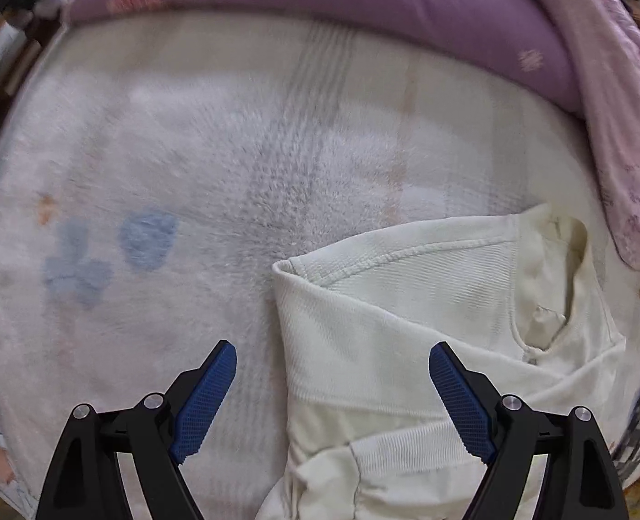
[request] Is point (550, 127) more in the foreground than point (205, 261)?
[reply] no
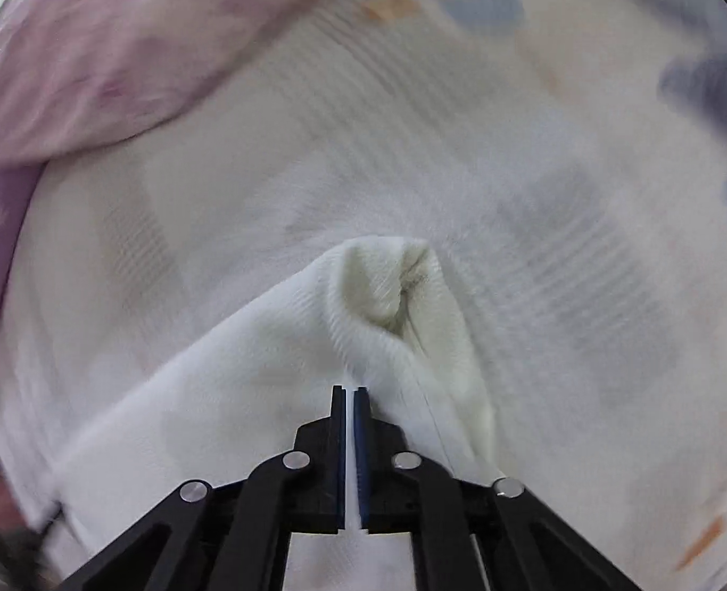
[request] Is point (459, 487) more in the foreground than point (540, 401)?
[reply] yes
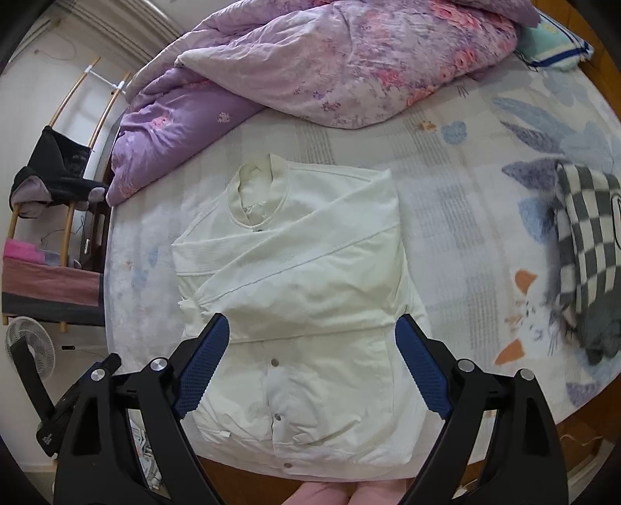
[request] Is point (322, 90) more in the foreground than point (126, 275)?
[reply] yes
